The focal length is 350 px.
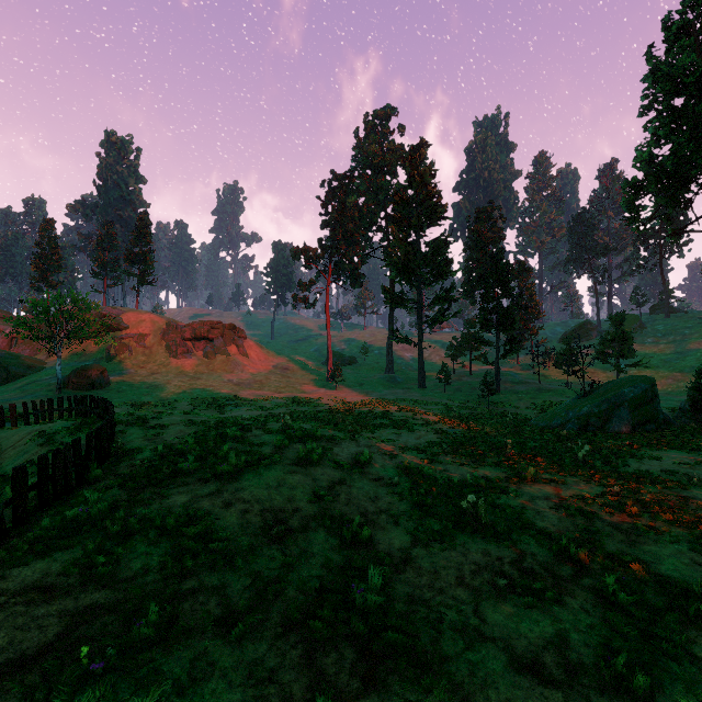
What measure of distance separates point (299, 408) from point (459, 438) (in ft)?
52.6

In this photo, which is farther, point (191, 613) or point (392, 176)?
point (392, 176)

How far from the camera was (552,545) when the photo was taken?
719 centimetres

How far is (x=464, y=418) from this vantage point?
28.2m

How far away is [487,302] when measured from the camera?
40.2 meters

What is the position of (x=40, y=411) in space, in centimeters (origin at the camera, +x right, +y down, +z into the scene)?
(-1654, 324, 1867)

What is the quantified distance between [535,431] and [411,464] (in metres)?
12.0

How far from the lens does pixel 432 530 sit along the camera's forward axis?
811 cm

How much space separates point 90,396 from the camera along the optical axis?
17.7m

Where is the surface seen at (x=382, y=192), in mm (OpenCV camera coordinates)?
(4397, -22296, 49375)

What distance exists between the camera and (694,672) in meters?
4.32

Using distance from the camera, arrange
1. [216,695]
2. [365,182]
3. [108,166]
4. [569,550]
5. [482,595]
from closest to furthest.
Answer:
[216,695] → [482,595] → [569,550] → [365,182] → [108,166]

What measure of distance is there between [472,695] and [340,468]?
7.17 m

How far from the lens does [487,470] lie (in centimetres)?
1340

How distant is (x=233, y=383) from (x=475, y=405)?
2856 cm

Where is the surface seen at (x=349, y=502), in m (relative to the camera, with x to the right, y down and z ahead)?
(-0.04, 3.94, 9.11)

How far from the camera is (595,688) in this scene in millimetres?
4133

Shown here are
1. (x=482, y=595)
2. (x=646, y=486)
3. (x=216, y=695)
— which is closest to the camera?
(x=216, y=695)

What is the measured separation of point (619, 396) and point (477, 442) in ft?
30.2

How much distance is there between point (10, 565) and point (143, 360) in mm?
48298

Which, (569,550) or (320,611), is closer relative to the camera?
(320,611)

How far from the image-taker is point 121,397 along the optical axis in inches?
1374

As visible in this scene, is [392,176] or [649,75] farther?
[392,176]
